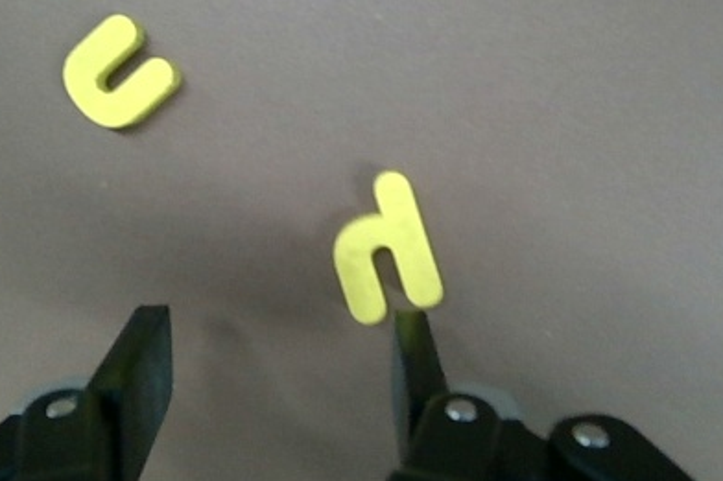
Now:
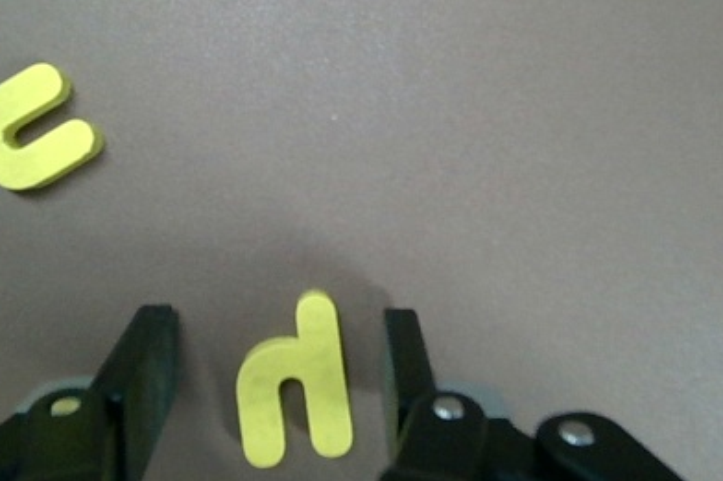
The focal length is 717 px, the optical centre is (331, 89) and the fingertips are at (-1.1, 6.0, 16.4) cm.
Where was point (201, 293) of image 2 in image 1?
[290, 190]
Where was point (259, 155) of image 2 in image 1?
[317, 62]
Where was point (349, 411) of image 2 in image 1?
[436, 268]
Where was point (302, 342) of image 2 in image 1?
[385, 215]
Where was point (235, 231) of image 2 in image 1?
[309, 131]
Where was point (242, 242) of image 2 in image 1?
[317, 140]
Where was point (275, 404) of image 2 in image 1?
[371, 270]
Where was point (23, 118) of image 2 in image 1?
[110, 65]
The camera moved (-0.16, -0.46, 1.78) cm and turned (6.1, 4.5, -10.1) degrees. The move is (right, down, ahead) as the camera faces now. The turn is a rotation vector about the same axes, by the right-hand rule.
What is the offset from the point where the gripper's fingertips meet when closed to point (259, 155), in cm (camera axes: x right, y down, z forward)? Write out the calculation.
Match in image 1: (317, 62)
Lens distortion: small
Without the rotation = (317, 62) rotated by (-6.1, -4.5, 10.1) degrees = (259, 131)
Disparity in y = 131 - 155 = -24 px
Pixels from centre = 131 - 89 = 42 px
Depth = (focal length × move down - pixels from centre × move ahead) / disparity = (717 × (-0.46) - 42 × 1.78) / (-24) = (-329.82 - 74.76) / (-24) = -404.58 / (-24) = 16.9 cm
Right of the camera = (x - centre x) × depth / focal length = (259 - 331) × 16.9 / 717 = -1.7 cm
Down from the camera = (y - centre y) × depth / focal length = (155 - 89) × 16.9 / 717 = 1.6 cm
From the fingertips = (right, down, depth) - fingertips = (-1.7, 1.6, 16.9) - (-1.1, 6.0, 16.4) = (-0.6, -4.4, 0.5) cm
Between the fingers? no
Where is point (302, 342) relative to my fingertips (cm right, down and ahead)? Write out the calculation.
Match in image 1: (385, 215)
Lens distortion: small
Without the rotation = (385, 215) rotated by (-6.1, -4.5, 10.1) degrees = (299, 298)
Disparity in y = 298 - 342 = -44 px
Pixels from centre = 298 - 89 = 209 px
Depth = (focal length × move down - pixels from centre × move ahead) / disparity = (717 × (-0.46) - 209 × 1.78) / (-44) = (-329.82 - 372.02) / (-44) = -701.84 / (-44) = 16.0 cm
Right of the camera = (x - centre x) × depth / focal length = (302 - 331) × 16.0 / 717 = -0.6 cm
Down from the camera = (y - centre y) × depth / focal length = (342 - 89) × 16.0 / 717 = 5.6 cm
From the fingertips = (right, down, depth) - fingertips = (-0.6, 5.6, 16.0) - (-1.1, 6.0, 16.4) = (0.5, -0.4, -0.4) cm
Between the fingers? yes
